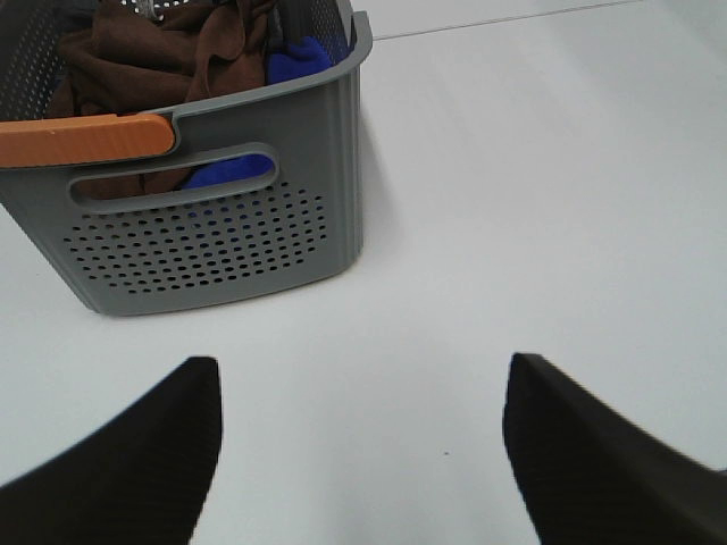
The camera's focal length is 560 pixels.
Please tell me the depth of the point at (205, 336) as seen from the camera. 0.429 meters.
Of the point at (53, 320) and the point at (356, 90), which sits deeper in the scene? The point at (53, 320).
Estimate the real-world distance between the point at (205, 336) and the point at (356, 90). 0.219 meters.
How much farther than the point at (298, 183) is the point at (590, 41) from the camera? 0.322 meters.
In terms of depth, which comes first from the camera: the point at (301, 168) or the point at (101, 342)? The point at (301, 168).
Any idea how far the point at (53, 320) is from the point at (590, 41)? 0.646 meters.
